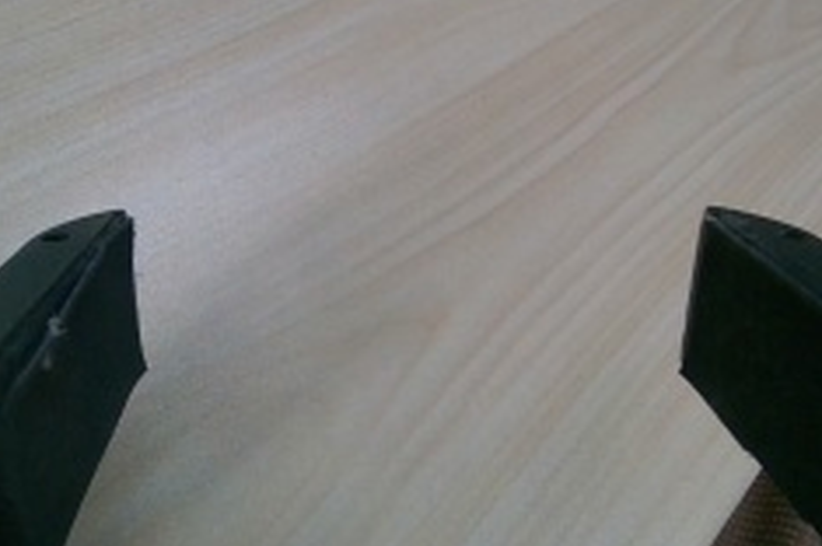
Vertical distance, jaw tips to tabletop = 3.9 cm
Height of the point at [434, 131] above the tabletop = 0.0 cm
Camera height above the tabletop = 13.4 cm
